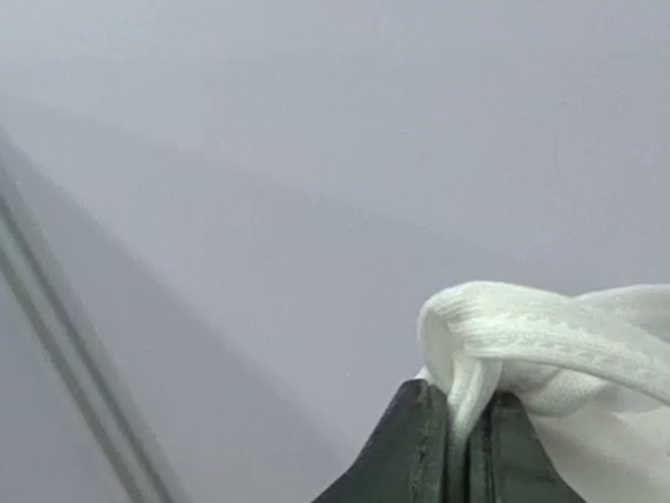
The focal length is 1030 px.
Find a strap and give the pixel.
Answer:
(658, 373)

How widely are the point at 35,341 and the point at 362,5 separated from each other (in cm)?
34.3

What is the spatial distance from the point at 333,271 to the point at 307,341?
50 millimetres

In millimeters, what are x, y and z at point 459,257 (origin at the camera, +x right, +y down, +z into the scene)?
(66, 3, 527)

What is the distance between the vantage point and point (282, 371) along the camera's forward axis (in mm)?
618

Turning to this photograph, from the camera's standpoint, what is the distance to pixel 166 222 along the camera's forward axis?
643 millimetres

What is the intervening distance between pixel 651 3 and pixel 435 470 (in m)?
0.380

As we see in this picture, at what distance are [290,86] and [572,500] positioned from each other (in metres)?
0.477

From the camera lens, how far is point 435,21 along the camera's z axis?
1.647 ft

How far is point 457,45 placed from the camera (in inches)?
19.63

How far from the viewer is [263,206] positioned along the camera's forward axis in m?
0.593

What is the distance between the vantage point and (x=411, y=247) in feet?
1.777

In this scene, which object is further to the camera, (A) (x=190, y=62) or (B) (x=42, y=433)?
(B) (x=42, y=433)

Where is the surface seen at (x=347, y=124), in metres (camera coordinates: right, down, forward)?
(0.009, -0.066, 0.547)

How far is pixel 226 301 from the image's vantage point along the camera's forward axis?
2.067 ft

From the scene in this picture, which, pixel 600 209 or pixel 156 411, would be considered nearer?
pixel 600 209

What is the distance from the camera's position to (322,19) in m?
0.539

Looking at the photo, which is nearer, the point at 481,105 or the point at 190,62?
the point at 481,105
